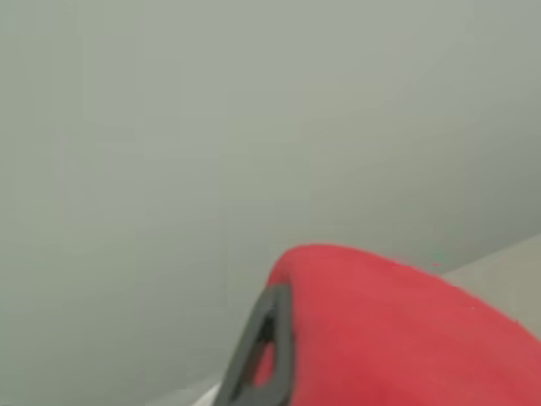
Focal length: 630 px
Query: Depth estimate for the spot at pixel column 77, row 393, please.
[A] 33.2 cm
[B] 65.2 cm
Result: B
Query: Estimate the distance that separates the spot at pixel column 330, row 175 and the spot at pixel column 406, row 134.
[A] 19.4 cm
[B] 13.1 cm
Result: B
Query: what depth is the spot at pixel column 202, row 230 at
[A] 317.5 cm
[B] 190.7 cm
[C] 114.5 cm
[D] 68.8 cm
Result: D
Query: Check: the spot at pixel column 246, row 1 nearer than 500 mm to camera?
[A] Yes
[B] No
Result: B
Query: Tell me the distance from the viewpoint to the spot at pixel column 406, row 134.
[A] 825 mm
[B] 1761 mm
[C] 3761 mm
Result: A
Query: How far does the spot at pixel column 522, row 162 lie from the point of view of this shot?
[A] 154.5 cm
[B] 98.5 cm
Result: B
